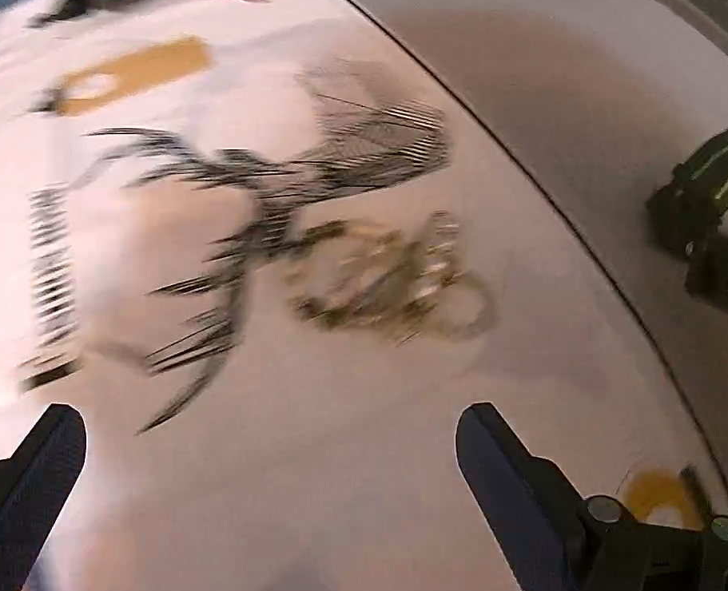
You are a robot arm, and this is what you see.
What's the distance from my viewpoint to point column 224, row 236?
0.222 meters
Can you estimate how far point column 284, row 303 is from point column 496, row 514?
0.137 meters
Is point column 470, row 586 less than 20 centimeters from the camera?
yes
